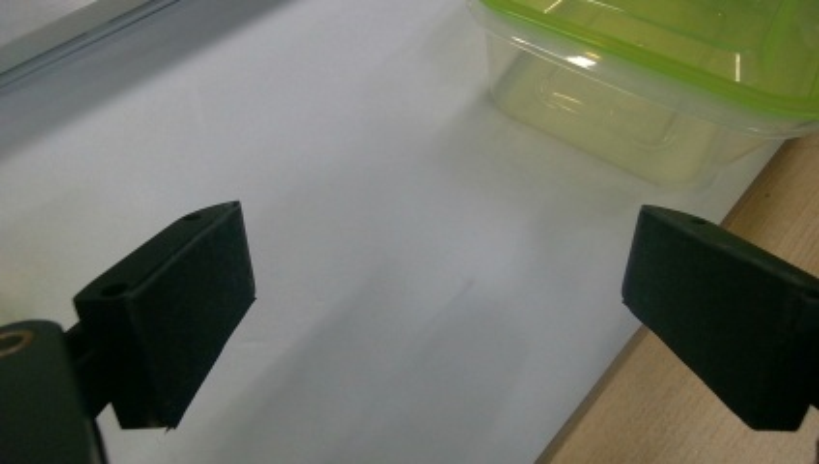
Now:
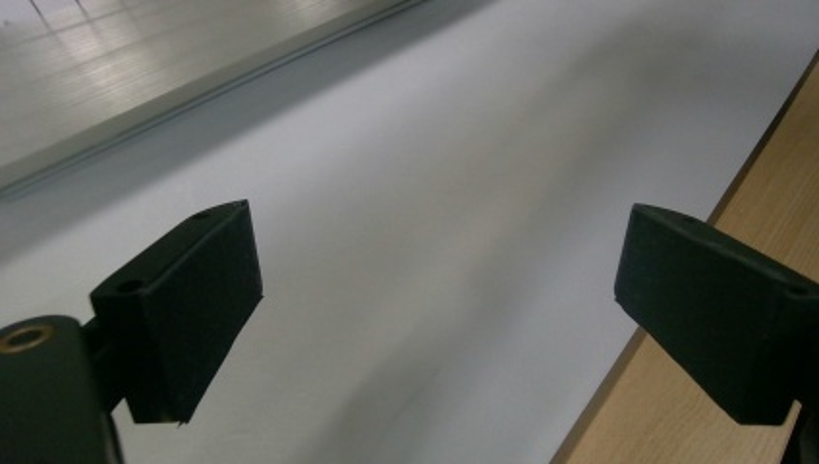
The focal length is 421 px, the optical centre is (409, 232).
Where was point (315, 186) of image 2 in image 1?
[334, 81]
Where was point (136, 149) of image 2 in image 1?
[133, 39]
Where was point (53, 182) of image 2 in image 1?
[45, 75]
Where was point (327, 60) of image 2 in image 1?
out of view
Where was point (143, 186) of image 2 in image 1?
[143, 80]
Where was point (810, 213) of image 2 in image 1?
out of view
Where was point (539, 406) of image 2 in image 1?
[585, 325]
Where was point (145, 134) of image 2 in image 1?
[143, 22]
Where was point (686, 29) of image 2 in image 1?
out of view
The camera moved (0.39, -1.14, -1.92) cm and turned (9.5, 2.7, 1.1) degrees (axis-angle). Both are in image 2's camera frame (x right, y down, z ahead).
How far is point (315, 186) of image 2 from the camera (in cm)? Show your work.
Same point in image 1: (334, 81)
Lens distortion: small
With the camera's turn undone = (334, 81) rotated by (-9.5, -2.7, -1.1) degrees = (315, 157)
Parallax in y = 157 - 186 = -29 px
Pixels from centre = 157 - 232 = -75 px
Depth = (focal length * move down - pixels from centre * move ahead) / parallax = (421 * (-1.14) - (-75) * (-1.92)) / (-29) = (-479.94 - 144) / (-29) = -623.94 / (-29) = 21.5 cm
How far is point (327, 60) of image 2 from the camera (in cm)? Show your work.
Same point in image 1: out of view, so can't triangulate
Depth by eye ~ 27.6 cm
